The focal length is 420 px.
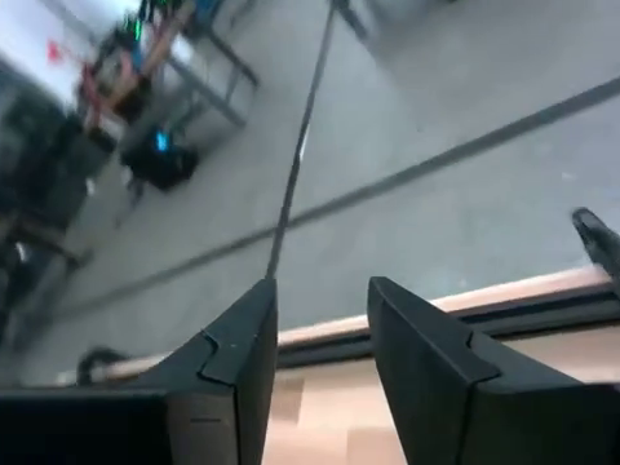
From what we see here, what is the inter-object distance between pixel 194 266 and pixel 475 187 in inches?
69.50

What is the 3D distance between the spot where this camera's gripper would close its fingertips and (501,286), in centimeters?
24.0

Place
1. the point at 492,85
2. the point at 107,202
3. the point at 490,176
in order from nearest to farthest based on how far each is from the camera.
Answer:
the point at 490,176 < the point at 492,85 < the point at 107,202

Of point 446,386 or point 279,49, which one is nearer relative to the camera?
point 446,386

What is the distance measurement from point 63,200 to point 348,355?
5.092 meters

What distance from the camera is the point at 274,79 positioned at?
3448mm

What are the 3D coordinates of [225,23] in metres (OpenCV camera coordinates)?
(-1.059, -2.605, 5.168)

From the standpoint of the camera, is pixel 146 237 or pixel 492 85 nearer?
pixel 492 85

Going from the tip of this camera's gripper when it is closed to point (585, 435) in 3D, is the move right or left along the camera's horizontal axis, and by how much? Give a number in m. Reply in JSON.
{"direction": "right", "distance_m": 0.021}

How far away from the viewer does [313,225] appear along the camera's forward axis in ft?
6.618

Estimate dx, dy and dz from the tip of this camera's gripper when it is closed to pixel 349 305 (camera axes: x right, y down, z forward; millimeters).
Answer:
(140, 255, 1476)

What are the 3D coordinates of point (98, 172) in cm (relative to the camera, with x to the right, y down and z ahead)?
(-257.7, -73.2, 499.5)

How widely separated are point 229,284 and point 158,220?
5.112 ft

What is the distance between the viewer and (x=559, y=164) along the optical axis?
1.317 m

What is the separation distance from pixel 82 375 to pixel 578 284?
673 millimetres

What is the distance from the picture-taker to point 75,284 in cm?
401.9

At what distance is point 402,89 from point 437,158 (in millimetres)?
609

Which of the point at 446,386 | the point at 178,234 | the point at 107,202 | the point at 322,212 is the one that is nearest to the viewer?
the point at 446,386

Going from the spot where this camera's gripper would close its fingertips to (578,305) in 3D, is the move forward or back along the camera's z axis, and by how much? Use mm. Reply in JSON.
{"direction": "forward", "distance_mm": 151}

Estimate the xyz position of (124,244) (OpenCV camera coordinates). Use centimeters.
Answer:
(-167.5, 11.1, 372.0)

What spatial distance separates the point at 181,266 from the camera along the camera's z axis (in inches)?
108.28

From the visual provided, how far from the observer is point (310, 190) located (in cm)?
219.8

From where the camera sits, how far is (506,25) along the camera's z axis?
1869 millimetres

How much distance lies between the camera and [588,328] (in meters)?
0.260

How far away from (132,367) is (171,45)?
2928 mm

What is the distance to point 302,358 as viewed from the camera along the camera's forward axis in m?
0.389

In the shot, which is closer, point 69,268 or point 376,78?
point 376,78
